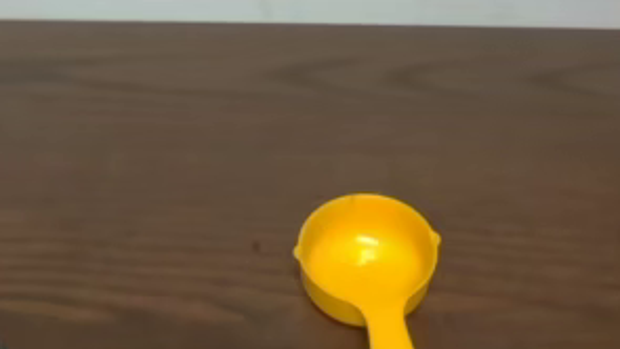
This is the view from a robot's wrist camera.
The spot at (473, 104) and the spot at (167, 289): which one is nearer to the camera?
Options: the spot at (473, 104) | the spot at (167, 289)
the spot at (167, 289)
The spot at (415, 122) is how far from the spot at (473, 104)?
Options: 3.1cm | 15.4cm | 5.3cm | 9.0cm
5.3cm
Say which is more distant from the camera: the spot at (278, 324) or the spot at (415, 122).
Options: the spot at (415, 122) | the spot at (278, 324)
the spot at (415, 122)
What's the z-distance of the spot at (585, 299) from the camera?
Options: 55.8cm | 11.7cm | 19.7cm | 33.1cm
33.1cm
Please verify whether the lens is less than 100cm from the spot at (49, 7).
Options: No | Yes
Yes
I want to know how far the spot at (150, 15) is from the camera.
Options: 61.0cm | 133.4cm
61.0cm
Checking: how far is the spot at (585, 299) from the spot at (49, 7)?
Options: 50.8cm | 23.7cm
50.8cm
